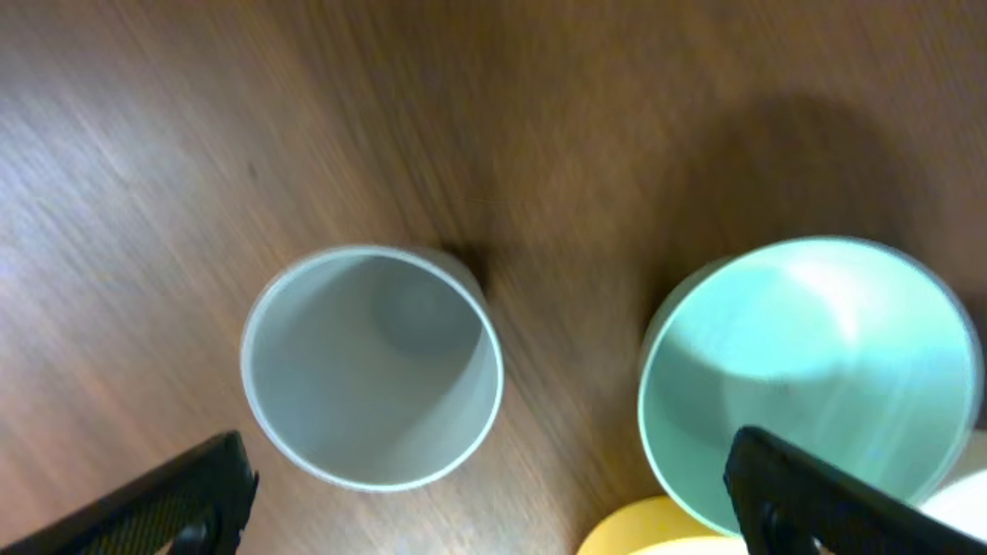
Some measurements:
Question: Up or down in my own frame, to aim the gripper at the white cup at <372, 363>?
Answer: down

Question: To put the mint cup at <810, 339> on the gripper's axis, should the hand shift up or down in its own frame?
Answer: down

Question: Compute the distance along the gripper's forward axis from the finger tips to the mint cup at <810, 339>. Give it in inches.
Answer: 4.7

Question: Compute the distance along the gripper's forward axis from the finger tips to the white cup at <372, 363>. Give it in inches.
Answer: 4.3

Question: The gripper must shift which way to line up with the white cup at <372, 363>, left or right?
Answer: left

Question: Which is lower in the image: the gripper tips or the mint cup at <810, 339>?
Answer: the gripper tips

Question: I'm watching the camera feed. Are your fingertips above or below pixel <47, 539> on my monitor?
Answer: above

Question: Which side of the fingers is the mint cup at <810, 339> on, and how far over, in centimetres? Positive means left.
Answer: -14.3

